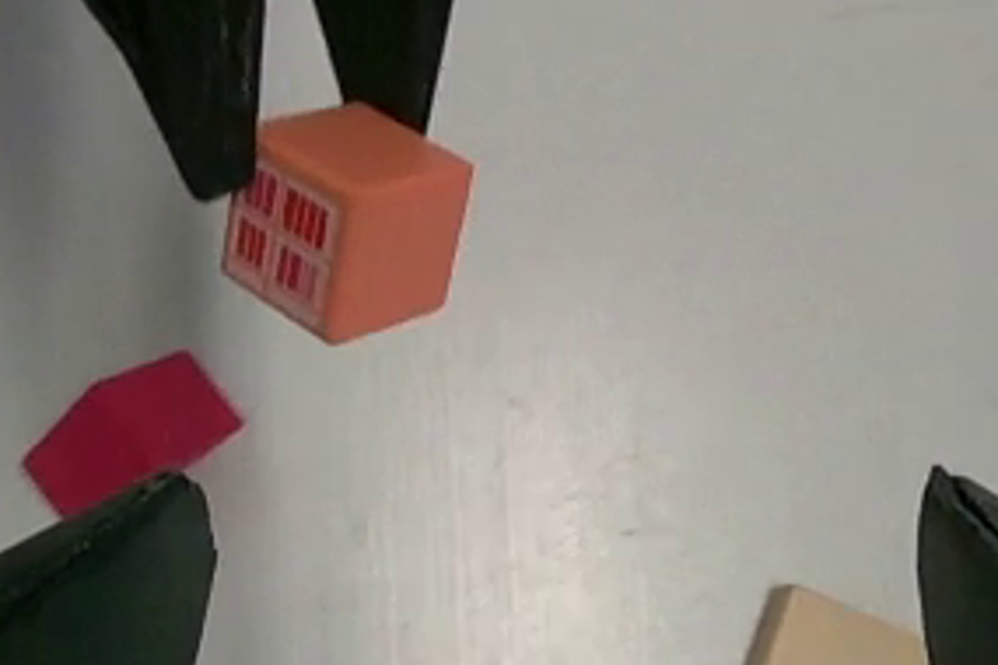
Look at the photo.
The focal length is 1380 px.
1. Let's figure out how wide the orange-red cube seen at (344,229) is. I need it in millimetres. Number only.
38
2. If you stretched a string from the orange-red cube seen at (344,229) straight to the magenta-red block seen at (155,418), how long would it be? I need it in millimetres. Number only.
187
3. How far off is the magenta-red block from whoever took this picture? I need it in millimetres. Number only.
388
